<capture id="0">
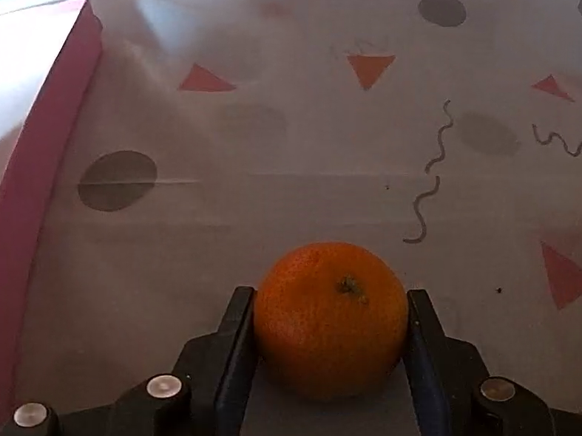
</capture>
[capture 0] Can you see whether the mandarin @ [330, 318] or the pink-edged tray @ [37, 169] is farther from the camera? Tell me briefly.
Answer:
The more distant is the pink-edged tray.
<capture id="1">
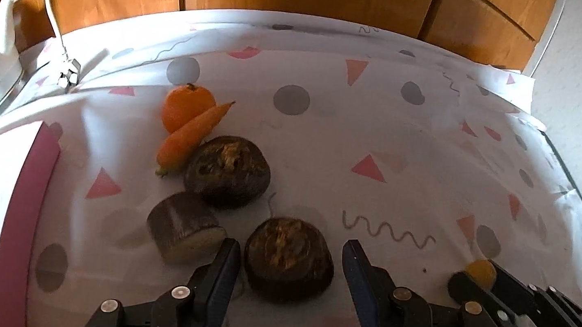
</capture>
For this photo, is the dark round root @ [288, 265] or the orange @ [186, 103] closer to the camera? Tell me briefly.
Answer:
It's the dark round root.
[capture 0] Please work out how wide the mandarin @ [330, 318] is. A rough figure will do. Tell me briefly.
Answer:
The mandarin @ [330, 318]: about 0.04 m.
